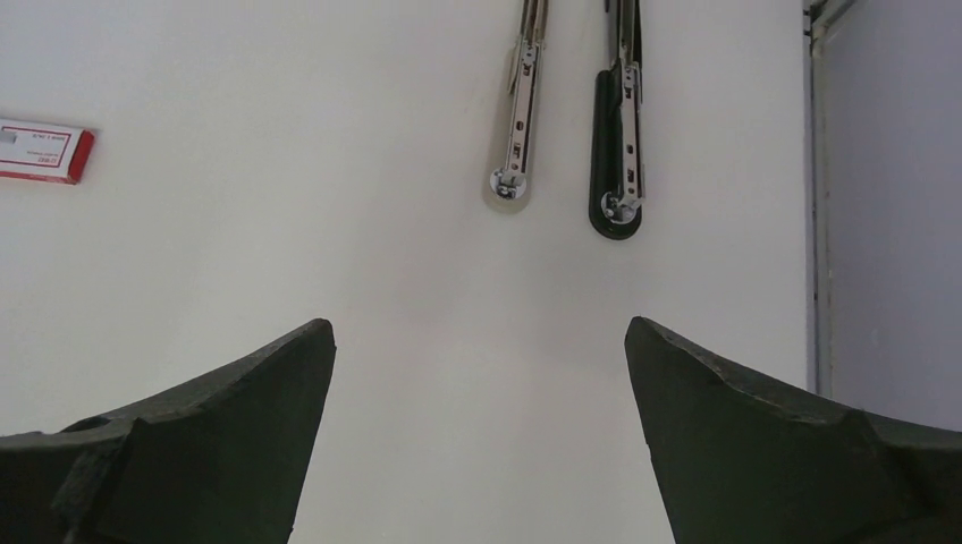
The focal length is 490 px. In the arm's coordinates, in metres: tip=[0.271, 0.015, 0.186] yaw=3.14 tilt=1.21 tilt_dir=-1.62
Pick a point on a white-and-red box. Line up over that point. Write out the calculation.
White-and-red box: at (44, 150)
Where the gripper would land: (447, 383)
Gap right in the picture ≈ -0.277 m
Gap up in the picture ≈ 0.154 m
Picture right, in the arm's axes = (cos(yaw), sin(yaw)) = (cos(3.14), sin(3.14)) = (-1.000, 0.002)
Picture up, in the arm's axes = (-sin(yaw), cos(yaw)) = (-0.002, -1.000)
Move = gap right × picture right + gap up × picture up = -0.277 × (-1.000, 0.002) + 0.154 × (-0.002, -1.000) = (0.277, -0.155) m
Goal = tip + move = (0.271, 0.015) + (0.277, -0.155) = (0.548, -0.140) m
Distance to move = √(0.277² + (-0.155)²) = 0.317 m
Already lined up (within 0.02 m)? 0.317 ≥ 0.02, so no
